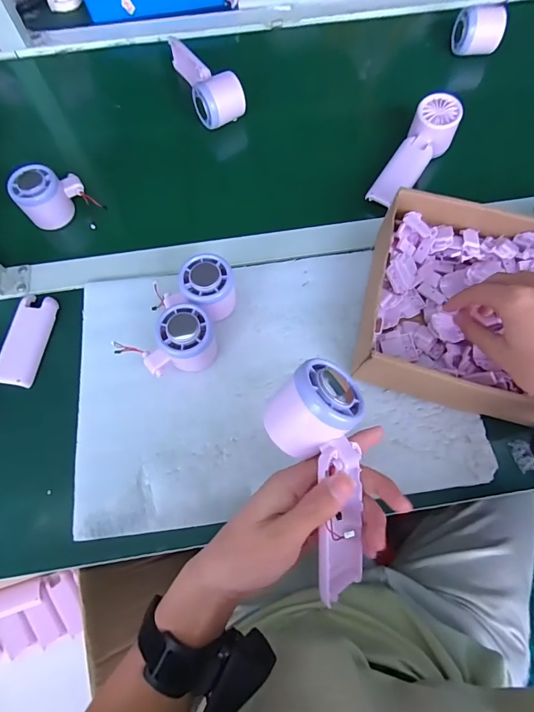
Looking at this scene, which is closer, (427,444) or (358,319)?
(427,444)

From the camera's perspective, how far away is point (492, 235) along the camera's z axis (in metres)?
0.439

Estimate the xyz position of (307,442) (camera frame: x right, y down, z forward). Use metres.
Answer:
(0.029, 0.062, 0.283)

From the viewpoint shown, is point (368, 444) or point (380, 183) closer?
point (368, 444)

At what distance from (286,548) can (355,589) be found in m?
0.276

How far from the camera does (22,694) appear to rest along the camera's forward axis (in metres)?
0.627

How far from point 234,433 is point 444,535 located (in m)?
0.364

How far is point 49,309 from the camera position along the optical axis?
45.0cm

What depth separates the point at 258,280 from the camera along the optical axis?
46.1 cm

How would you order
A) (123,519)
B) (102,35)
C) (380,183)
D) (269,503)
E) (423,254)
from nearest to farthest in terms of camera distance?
(269,503), (123,519), (423,254), (380,183), (102,35)

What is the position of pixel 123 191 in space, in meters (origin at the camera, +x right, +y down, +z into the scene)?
(-0.322, -0.368, 0.884)

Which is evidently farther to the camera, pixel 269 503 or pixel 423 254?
pixel 423 254

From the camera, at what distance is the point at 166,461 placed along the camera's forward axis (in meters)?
0.388

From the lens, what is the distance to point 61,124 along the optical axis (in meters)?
0.742

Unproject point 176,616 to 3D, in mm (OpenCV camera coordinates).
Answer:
(-65, 187, 283)

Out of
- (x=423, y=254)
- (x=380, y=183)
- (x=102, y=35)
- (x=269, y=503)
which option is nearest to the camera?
(x=269, y=503)

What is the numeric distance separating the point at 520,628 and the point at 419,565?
128 mm

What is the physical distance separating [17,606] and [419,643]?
627 millimetres

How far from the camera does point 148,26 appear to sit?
64.6 centimetres

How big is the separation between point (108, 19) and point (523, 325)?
0.773 m

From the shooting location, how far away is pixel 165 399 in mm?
408

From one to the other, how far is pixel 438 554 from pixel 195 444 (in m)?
0.387

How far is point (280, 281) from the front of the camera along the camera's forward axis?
461 millimetres
